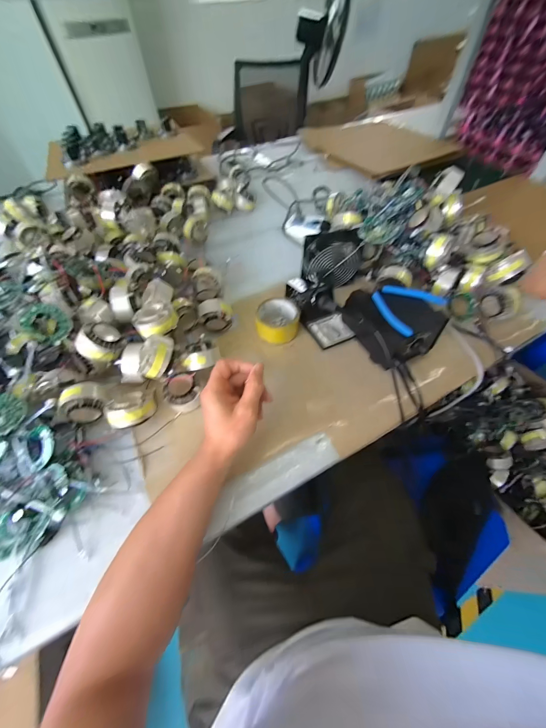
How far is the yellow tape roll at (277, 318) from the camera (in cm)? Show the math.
Edges: (277, 298), (277, 345)
Real span: about 9.6 cm
Apparent span = 345 - 298 = 47 px
Focal length: about 280 px
Depth = focal length * real span / apparent span = 280 * 9.6 / 47 = 57.2 cm
